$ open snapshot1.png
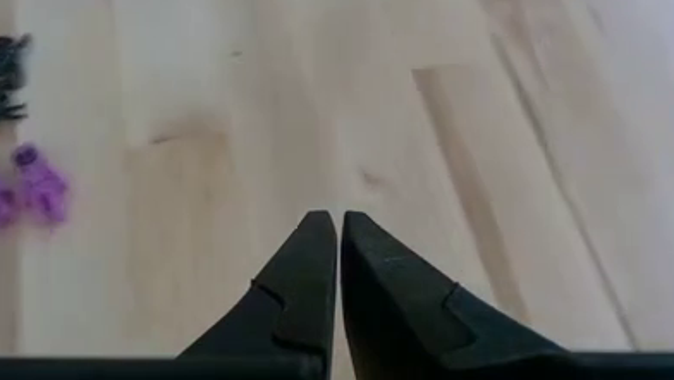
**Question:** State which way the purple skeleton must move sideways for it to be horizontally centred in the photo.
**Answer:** right

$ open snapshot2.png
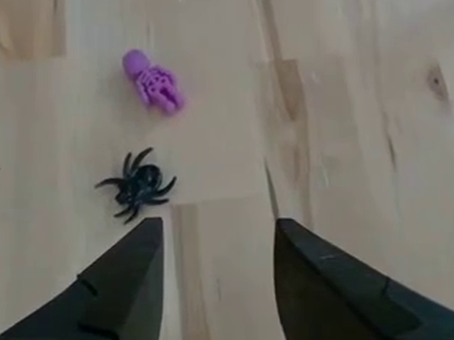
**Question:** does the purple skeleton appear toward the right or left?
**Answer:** left

